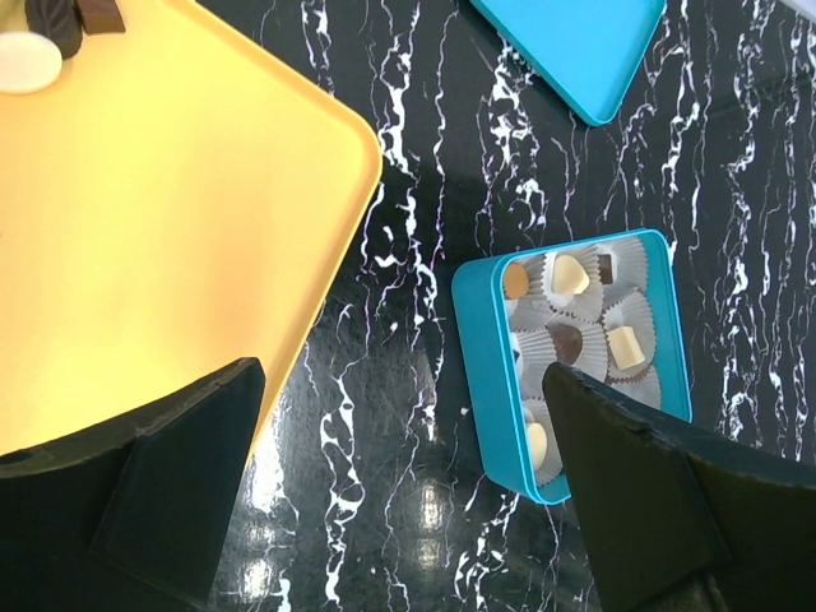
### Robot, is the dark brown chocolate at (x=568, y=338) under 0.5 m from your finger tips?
yes

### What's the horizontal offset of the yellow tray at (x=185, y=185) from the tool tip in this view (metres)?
0.135 m left

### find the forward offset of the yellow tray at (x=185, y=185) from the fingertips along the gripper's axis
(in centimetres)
16.8 cm

